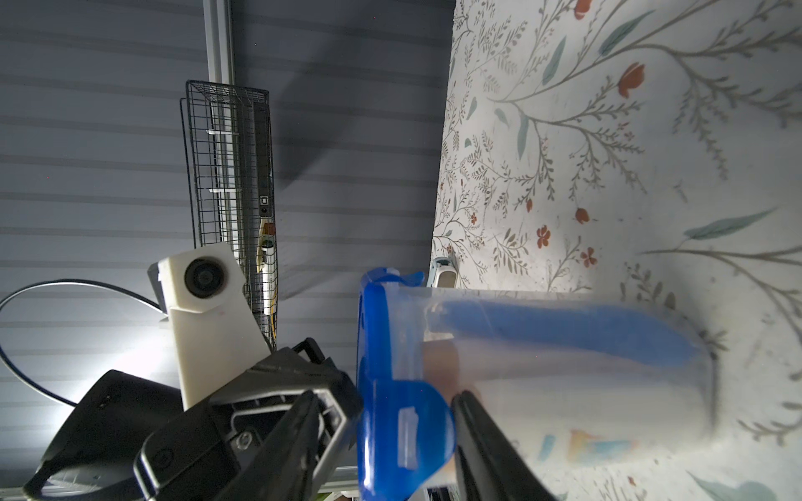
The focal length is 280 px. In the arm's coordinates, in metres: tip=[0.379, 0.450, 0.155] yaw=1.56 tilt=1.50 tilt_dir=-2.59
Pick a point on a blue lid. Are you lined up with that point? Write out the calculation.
Blue lid: pixel (405, 435)
Going straight down, the gripper lands at: (547, 408)
Offset right in the image ≈ 0.009 m (as if seen from straight overhead; perspective puts the point's pixel left of the landing spot)
Offset up in the image ≈ -0.008 m
Image right, in the arm's axes = (cos(yaw), sin(yaw)) = (cos(1.56), sin(1.56)) = (0.011, 1.000)
Image up, in the arm's axes = (-sin(yaw), cos(yaw)) = (-1.000, 0.011)
Move = offset right · image right + offset up · image up = 0.009 · (0.011, 1.000) + (-0.008) · (-1.000, 0.011) = (0.008, 0.009) m
Target = tip + move = (0.379, 0.450) + (0.008, 0.009) = (0.387, 0.459) m
Length of the move = √(0.008² + 0.009²) = 0.012 m
Lined up (within 0.02 m)? 0.012 < 0.02, so yes
